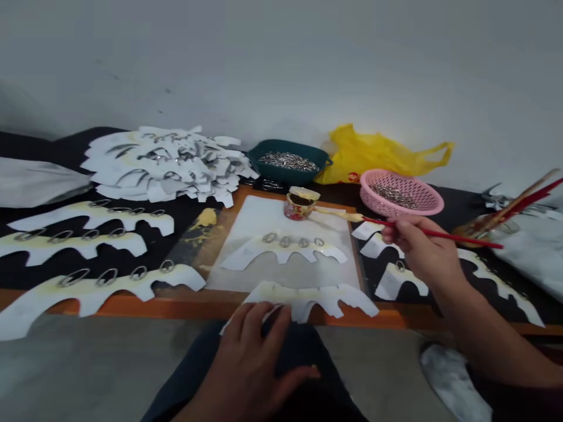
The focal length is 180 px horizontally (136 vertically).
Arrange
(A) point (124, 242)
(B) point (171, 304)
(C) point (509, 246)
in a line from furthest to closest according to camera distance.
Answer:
(C) point (509, 246)
(A) point (124, 242)
(B) point (171, 304)

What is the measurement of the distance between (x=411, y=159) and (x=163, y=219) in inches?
24.75

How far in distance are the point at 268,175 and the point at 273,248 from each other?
27.8 cm

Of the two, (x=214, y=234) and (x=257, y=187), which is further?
(x=257, y=187)

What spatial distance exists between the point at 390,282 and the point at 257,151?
529 mm

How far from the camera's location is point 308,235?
396 mm

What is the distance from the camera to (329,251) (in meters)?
0.368

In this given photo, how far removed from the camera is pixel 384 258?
0.373 m

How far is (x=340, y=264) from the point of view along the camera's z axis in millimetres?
351

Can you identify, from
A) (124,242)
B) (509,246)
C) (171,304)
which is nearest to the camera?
(171,304)

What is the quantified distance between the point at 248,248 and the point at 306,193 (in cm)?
17.8

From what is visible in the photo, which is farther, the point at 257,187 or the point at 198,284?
the point at 257,187

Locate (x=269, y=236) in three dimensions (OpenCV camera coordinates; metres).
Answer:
(-0.023, 0.071, 0.382)

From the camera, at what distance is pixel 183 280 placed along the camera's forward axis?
302 mm

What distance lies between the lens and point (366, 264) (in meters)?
0.358

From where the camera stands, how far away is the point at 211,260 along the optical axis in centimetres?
33.2

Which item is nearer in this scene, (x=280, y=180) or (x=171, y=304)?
(x=171, y=304)

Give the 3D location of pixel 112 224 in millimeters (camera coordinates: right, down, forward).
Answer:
(-303, 32, 369)

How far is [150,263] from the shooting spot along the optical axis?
1.057 ft

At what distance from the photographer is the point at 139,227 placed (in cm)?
37.2

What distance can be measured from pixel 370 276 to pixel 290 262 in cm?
16.1

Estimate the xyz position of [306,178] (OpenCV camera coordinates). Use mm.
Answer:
(72, -120, 509)

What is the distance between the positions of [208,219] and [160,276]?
14.7cm
